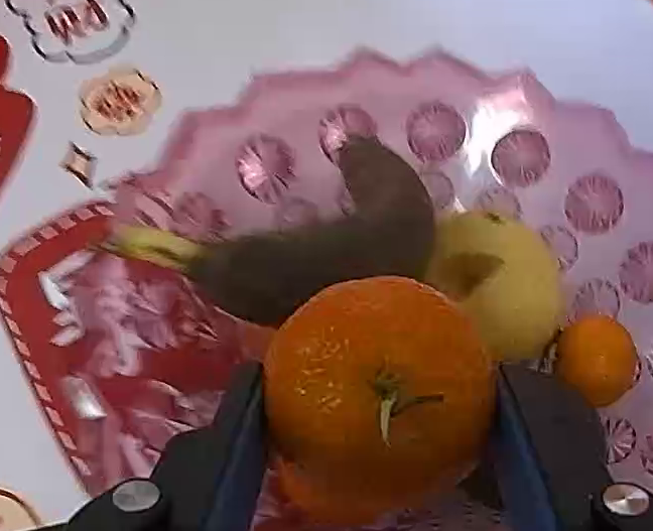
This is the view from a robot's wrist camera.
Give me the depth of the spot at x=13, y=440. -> 0.252m
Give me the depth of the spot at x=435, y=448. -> 0.098m
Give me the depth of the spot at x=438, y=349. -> 0.103m
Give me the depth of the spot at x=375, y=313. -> 0.108m
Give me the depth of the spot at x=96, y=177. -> 0.326m
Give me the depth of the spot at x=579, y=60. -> 0.392m
